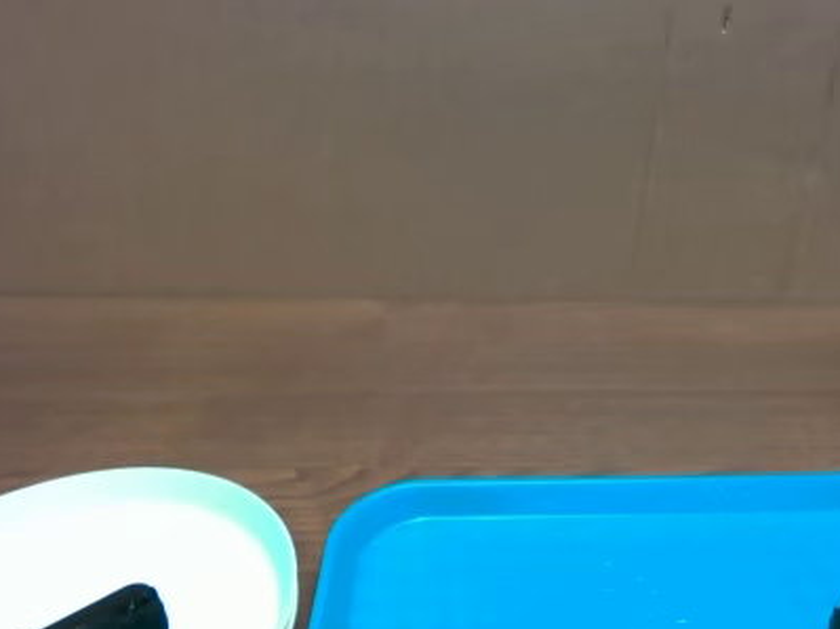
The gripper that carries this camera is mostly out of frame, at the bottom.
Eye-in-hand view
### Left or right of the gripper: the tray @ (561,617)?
Right.

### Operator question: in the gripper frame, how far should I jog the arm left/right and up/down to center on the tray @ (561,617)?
Right: 2.8 centimeters and down: 15.6 centimeters.

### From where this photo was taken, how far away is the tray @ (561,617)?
30.4 centimeters.

